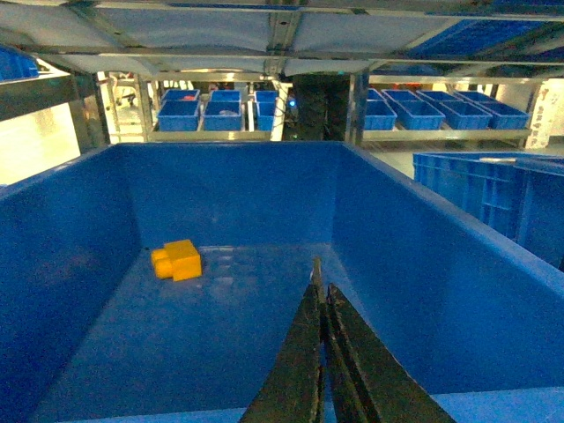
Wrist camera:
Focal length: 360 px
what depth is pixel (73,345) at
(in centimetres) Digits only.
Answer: 36.2
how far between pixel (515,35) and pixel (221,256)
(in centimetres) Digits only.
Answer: 54.9
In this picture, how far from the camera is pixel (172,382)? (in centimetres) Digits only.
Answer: 33.3
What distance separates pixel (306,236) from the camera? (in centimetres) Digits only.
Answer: 58.3
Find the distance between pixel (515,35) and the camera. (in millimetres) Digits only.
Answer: 517
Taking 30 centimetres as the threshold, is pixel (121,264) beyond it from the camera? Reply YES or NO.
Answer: YES
